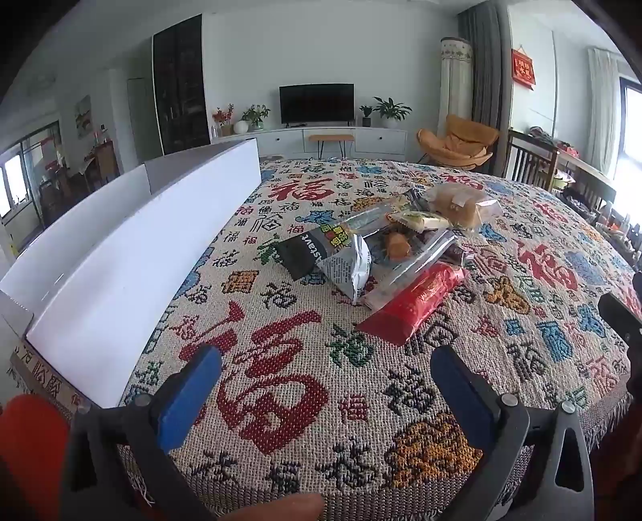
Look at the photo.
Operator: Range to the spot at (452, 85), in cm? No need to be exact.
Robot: Approx. 190 cm.
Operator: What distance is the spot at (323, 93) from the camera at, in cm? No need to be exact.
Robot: Approx. 233 cm.
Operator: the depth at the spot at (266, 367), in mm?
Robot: Approx. 173 mm.
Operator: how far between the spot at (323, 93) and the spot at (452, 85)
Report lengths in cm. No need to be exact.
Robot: Approx. 153 cm.
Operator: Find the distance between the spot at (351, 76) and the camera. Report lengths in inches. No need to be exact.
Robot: Approx. 86 in.
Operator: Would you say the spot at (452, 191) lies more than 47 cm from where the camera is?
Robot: No.
